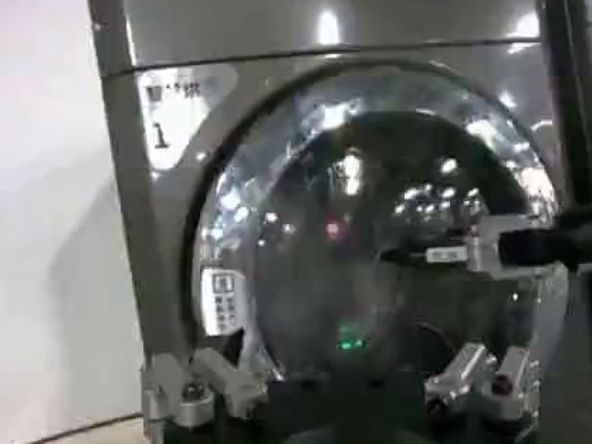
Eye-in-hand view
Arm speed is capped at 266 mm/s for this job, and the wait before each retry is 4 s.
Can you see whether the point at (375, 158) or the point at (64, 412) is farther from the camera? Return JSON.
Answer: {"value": "point at (64, 412)"}
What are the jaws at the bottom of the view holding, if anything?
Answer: Nothing that can be seen
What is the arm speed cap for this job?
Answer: 266 mm/s
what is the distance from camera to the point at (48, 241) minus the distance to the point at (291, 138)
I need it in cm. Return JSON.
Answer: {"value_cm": 81.5}
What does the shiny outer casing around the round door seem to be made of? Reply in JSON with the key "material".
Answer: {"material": "metal"}
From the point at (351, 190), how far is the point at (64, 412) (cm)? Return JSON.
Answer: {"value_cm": 124.5}
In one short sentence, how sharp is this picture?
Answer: The picture is rather blurry and low in detail.
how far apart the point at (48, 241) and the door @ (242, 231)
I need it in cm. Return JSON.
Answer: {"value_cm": 106.9}
